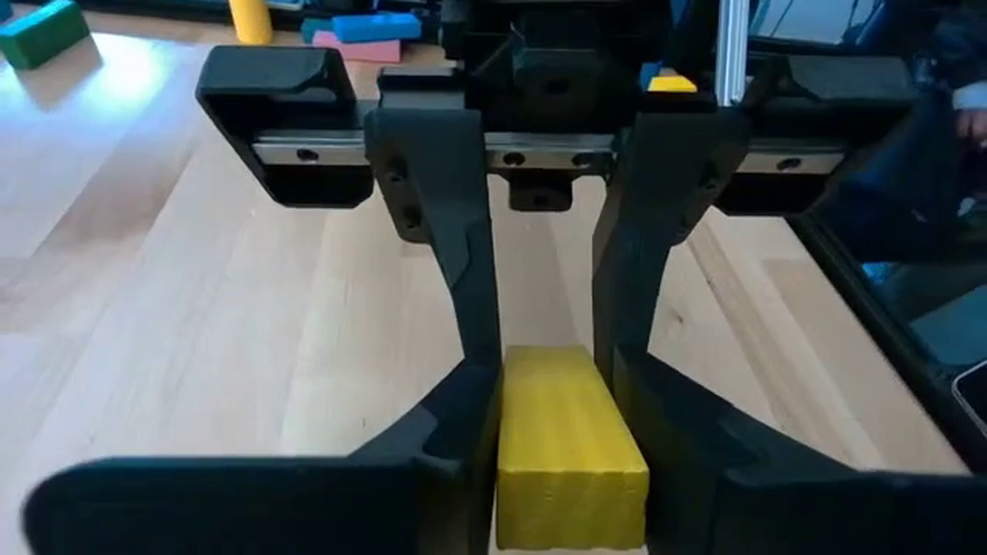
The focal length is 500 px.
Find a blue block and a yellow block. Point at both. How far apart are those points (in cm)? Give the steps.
Blue block: at (378, 28), depth: about 43.0 cm
Yellow block: at (571, 461), depth: about 7.5 cm
Difference across the image: about 27.3 cm
Depth difference = 43.0 - 7.5 = 35.5 cm
Total distance = sqrt(difference across the image^2 + depth difference^2) = sqrt(27.3^2 + 35.5^2) = 44.8 cm
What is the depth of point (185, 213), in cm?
27.9
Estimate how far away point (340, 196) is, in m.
0.166
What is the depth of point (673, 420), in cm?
7.2
